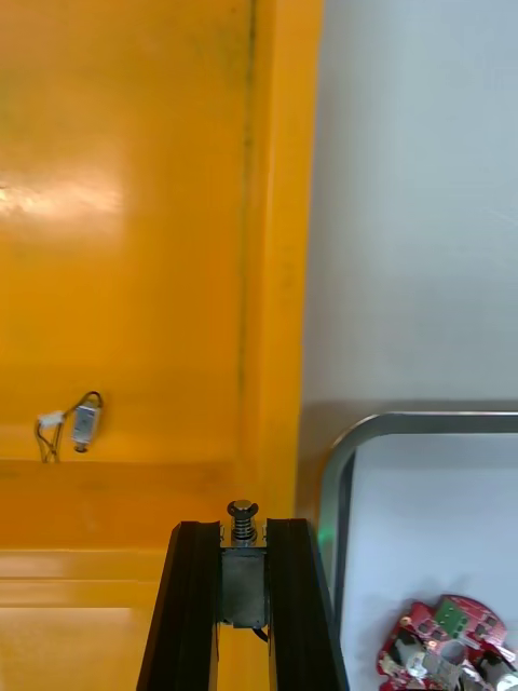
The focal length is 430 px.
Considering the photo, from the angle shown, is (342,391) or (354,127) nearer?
(354,127)

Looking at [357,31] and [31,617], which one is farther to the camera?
[31,617]

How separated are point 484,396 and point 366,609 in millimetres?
153

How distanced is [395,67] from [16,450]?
11.19 inches

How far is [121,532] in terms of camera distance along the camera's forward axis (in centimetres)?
19.0

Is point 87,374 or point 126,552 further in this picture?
point 87,374

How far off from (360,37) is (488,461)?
0.789ft

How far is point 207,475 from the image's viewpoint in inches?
9.29

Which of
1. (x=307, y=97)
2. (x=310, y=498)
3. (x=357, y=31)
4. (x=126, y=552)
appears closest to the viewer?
(x=307, y=97)

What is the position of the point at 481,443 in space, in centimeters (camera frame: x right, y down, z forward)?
(13.7, 6.3, 24.6)

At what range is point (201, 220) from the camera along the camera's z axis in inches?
8.51

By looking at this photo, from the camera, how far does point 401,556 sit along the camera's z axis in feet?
0.851

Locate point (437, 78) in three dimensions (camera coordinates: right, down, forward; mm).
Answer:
(94, -127, 208)

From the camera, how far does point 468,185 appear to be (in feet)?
0.718

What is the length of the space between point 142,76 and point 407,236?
0.506 feet

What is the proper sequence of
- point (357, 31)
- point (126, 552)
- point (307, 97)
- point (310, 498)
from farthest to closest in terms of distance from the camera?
point (310, 498) → point (357, 31) → point (126, 552) → point (307, 97)

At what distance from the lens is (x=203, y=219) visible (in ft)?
0.708

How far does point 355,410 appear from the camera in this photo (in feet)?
0.791

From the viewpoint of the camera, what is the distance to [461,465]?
0.249m

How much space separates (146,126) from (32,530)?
0.196 m

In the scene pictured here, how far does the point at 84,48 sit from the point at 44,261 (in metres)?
0.103

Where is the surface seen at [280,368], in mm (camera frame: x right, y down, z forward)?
(12, 13, 164)

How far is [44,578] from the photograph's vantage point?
18.1 centimetres
